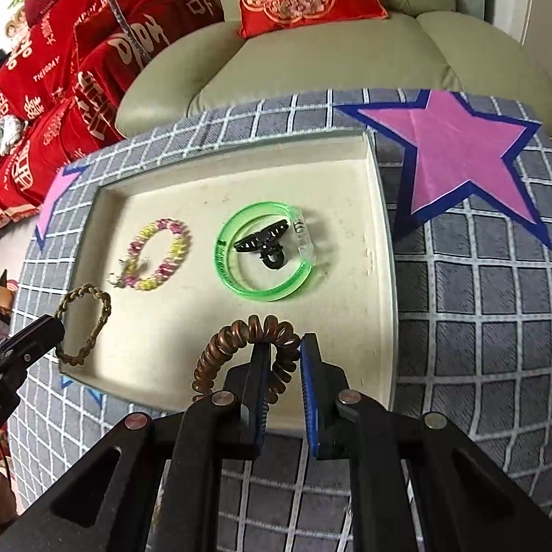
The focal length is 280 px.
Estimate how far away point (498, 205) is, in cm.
18.3
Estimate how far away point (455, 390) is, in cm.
15.2
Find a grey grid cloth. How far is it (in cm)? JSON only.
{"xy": [501, 318], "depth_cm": 15.9}
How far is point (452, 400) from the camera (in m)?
0.15
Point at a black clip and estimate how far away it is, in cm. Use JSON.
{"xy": [266, 241], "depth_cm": 20.1}
